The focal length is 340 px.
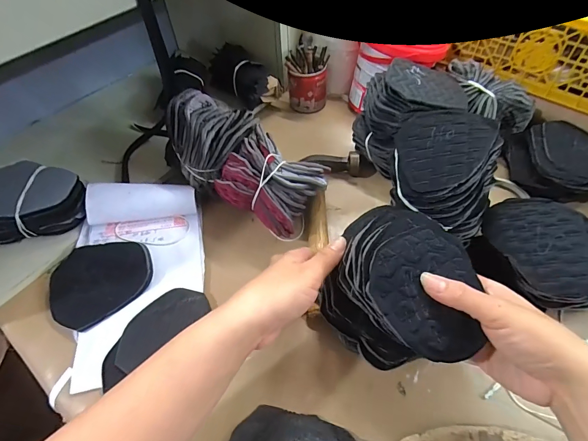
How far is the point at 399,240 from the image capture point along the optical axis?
0.271 meters

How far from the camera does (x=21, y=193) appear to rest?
39.2cm

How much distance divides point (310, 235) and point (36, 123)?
511 millimetres

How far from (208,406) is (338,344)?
149 millimetres

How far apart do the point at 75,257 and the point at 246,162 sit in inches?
9.16

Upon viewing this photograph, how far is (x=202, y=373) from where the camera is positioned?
0.740ft

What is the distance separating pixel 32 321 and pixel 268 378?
261 mm

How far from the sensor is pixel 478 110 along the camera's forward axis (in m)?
0.439

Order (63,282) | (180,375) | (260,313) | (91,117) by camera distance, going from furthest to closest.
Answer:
(91,117)
(63,282)
(260,313)
(180,375)

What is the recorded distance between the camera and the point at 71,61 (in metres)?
0.552

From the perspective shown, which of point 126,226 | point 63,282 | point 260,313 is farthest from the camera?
point 126,226

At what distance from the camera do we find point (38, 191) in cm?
40.0

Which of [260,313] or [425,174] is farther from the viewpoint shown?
[425,174]

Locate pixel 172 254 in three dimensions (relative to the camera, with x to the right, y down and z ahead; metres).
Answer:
(-0.143, 0.040, 0.393)

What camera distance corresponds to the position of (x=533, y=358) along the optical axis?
8.91 inches

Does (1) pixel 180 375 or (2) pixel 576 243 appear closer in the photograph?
(1) pixel 180 375

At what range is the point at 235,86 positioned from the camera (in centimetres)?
55.1

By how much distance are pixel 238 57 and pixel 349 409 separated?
1.809 feet

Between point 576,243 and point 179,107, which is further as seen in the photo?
point 179,107

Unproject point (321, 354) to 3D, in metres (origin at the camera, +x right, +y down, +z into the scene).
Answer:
(0.027, 0.134, 0.336)

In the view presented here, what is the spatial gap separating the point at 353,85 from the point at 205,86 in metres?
0.257

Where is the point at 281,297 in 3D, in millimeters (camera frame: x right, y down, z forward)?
(-9, 57, 250)

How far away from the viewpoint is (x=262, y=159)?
1.206 ft
